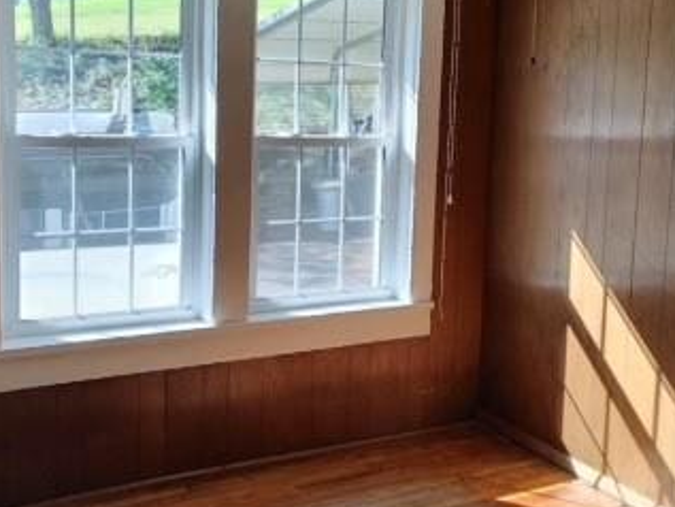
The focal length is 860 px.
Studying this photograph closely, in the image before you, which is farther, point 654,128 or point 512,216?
point 512,216

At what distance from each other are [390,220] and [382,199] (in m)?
0.11

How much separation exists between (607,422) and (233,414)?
5.06 feet

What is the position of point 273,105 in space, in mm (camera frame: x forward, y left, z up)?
(3584, 266, 621)

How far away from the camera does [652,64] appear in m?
3.20

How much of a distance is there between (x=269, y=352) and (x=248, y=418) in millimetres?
293

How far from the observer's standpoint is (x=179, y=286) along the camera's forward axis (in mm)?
3553

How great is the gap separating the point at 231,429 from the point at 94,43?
5.39ft

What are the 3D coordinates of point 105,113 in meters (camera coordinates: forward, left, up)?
(3.28, 0.88, 0.53)

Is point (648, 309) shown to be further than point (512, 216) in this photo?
No

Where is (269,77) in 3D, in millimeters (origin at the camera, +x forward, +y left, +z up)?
(3547, 282, 731)

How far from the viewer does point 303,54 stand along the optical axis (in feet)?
11.9

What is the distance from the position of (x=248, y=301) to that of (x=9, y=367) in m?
0.94

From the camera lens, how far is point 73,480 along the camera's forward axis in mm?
3359

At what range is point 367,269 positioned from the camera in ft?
13.1

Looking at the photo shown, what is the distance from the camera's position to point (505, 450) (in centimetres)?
396

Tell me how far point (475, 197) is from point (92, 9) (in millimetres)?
1914

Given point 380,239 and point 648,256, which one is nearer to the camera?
point 648,256

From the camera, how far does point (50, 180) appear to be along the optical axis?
3.23m

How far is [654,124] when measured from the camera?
10.6ft

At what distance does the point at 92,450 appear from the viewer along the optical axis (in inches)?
133
